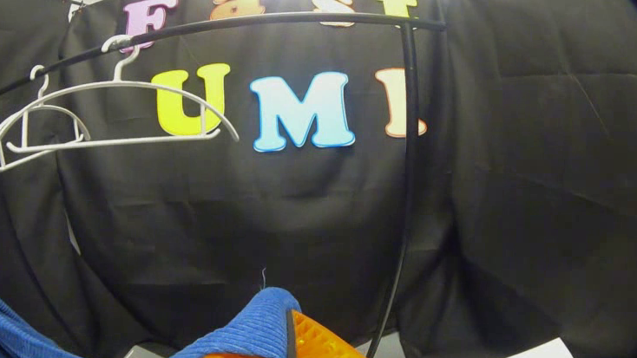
deeper object, the spot at pixel (233,178) vs the black rail at (265,19)	the spot at pixel (233,178)
the spot at pixel (450,20) z-depth	914 millimetres
camera range to the spot at pixel (272,327)	114 millimetres
line length the black rail at (265,19) to the spot at pixel (272,327)	377 millimetres
distance the spot at pixel (118,167) to the spot at pixel (233,178)	489 millimetres
